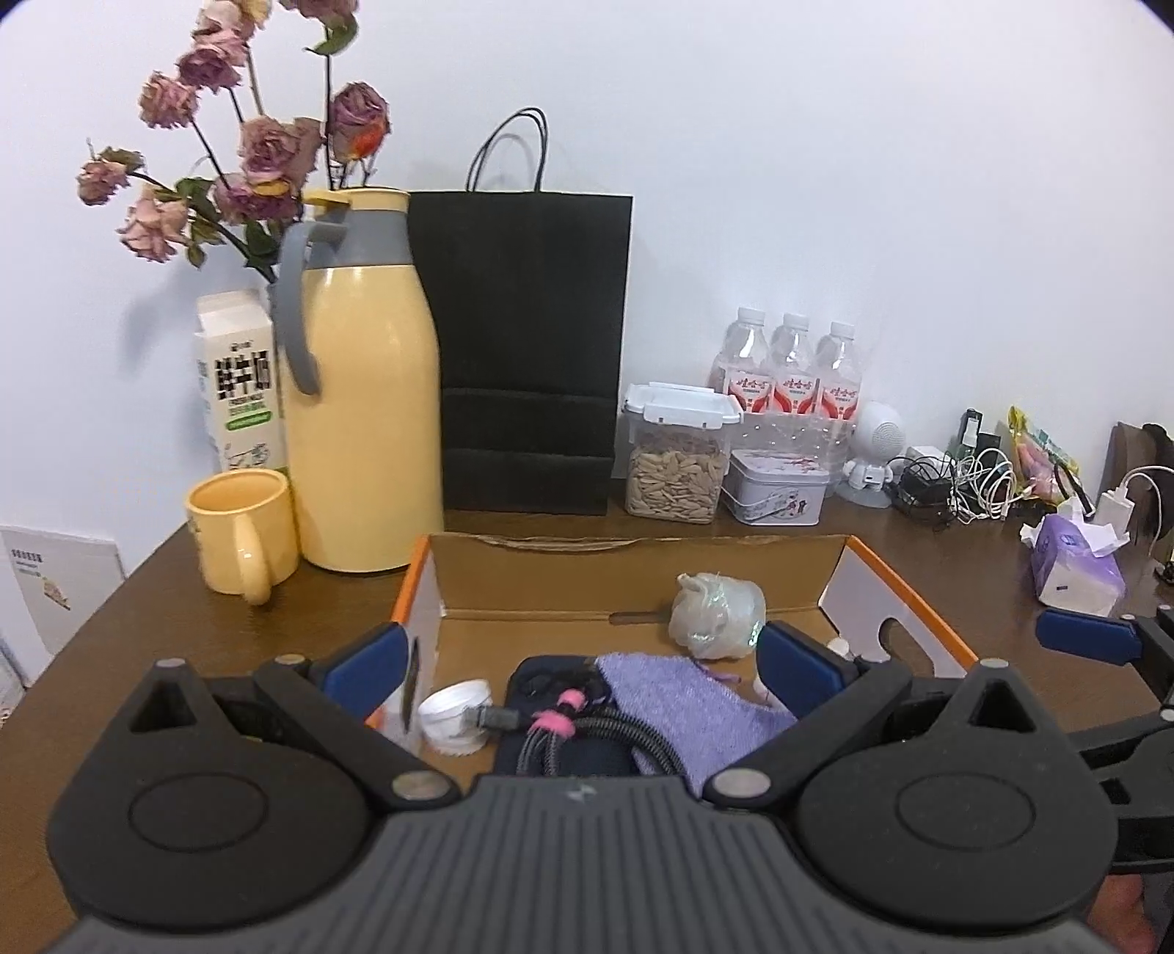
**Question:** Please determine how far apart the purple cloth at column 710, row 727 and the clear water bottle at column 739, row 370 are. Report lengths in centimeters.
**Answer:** About 43.7 cm

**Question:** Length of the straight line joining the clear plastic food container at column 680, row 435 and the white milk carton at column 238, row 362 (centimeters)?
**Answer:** About 43.9 cm

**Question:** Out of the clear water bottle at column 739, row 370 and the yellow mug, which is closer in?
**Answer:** The yellow mug

